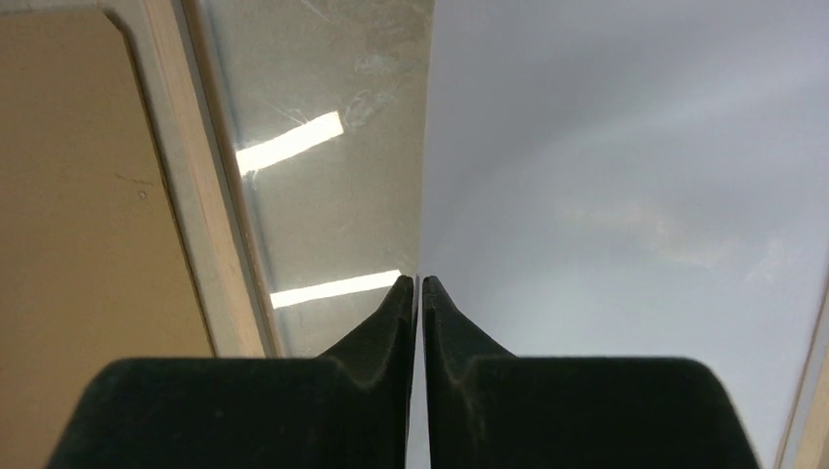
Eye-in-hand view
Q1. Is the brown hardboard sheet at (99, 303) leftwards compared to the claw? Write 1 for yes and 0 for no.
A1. 1

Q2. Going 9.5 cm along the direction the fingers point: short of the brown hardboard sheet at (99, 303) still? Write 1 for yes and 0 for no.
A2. 0

